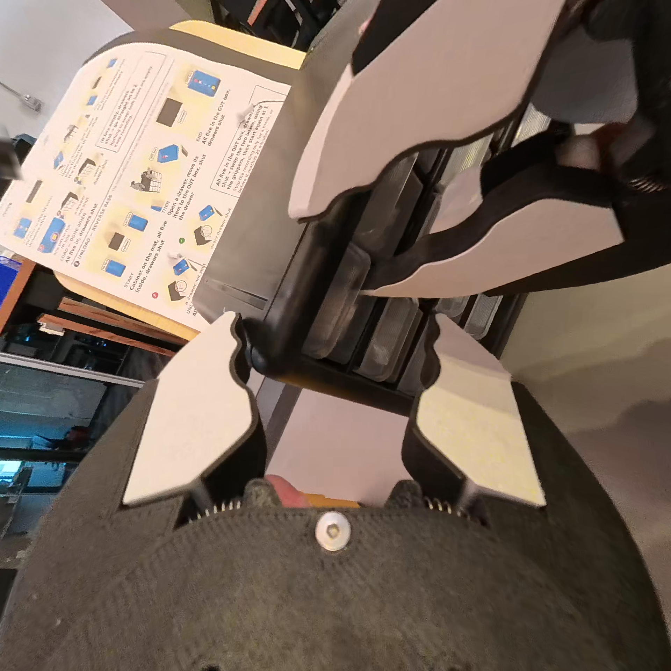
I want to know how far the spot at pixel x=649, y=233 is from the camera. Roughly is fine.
Close to 0.07 meters.
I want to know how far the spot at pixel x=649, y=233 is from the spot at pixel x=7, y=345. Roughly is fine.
About 6.33 meters apart.
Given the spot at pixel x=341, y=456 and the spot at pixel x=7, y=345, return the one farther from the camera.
The spot at pixel x=7, y=345, it's more distant.
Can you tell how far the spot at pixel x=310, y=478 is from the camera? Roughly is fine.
Approximately 0.36 meters.
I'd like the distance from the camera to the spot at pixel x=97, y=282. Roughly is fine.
Estimated at 0.29 meters.
